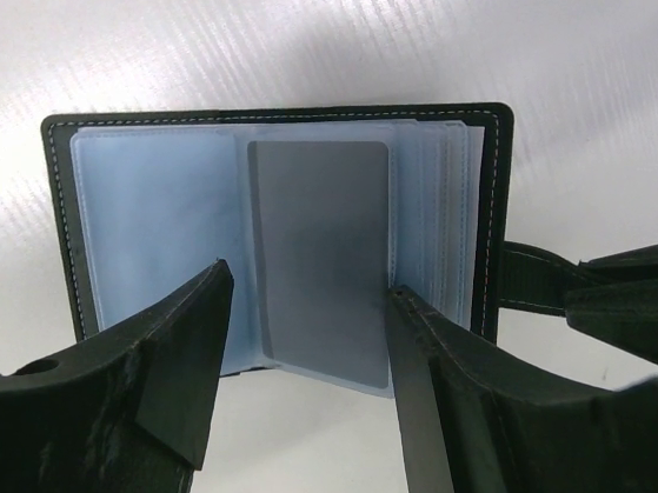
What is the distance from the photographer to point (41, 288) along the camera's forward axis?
6.50 inches

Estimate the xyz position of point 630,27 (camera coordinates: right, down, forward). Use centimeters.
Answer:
(12.0, -8.7, 18.0)

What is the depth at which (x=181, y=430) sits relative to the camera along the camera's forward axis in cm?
10.5

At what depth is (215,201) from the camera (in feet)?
0.523

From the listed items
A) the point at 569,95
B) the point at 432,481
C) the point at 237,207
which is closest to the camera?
the point at 432,481

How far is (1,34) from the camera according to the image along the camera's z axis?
141 mm

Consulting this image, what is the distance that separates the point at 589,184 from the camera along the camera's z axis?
19.6 centimetres

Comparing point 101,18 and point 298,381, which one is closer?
point 101,18

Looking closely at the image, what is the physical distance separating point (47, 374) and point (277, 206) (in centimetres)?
8.6

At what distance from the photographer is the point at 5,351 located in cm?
16.9

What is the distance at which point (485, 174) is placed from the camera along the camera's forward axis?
128 millimetres

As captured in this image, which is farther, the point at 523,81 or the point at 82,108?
the point at 523,81

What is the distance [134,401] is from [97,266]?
0.312ft

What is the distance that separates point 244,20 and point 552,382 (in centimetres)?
14.2

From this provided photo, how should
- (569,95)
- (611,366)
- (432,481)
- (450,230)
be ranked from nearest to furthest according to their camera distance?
(432,481) → (450,230) → (569,95) → (611,366)

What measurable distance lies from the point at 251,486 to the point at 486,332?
134mm

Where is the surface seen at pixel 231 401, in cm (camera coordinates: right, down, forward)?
(-4.1, 6.5, 19.2)

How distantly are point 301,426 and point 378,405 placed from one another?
35 mm

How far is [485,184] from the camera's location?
128 mm

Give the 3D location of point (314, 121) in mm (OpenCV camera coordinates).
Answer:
(-5, -41, 149)

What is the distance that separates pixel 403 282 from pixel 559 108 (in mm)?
105

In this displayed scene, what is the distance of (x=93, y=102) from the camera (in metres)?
0.152

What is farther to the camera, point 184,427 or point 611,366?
point 611,366
